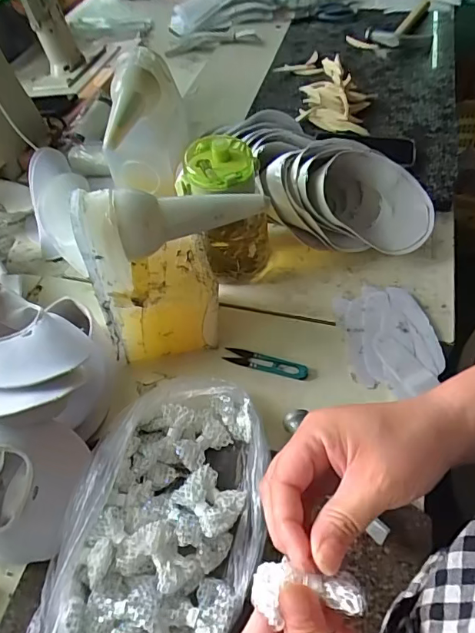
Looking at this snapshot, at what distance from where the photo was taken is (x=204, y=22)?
1.174 m

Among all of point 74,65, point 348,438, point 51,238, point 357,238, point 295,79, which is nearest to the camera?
point 348,438

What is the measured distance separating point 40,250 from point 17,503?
1.412 ft

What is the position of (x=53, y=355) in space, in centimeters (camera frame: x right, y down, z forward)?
(-17.0, 3.6, 43.7)

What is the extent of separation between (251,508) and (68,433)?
0.189 meters

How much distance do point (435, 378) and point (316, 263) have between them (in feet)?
0.733

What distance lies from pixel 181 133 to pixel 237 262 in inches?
10.63

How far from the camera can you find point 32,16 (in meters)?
0.971

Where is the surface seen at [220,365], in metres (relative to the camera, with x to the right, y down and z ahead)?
(-0.020, 0.058, 0.562)

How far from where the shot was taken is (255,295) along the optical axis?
632 millimetres

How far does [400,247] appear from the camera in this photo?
0.628 meters

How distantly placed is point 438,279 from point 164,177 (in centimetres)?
41.9

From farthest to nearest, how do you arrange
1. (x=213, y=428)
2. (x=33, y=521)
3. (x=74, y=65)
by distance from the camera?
(x=74, y=65), (x=213, y=428), (x=33, y=521)

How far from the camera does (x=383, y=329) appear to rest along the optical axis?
0.577m

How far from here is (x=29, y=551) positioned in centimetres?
40.9

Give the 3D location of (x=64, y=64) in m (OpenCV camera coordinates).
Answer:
(-0.376, -0.551, 1.030)

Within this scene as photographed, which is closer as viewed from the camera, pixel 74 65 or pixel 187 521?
pixel 187 521

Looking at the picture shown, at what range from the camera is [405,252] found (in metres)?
0.634

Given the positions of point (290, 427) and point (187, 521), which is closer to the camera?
point (187, 521)

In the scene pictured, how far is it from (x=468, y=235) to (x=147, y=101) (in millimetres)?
1151

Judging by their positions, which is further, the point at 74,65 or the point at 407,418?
the point at 74,65

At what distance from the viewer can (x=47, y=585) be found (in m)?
0.386

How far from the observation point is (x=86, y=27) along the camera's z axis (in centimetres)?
121.3
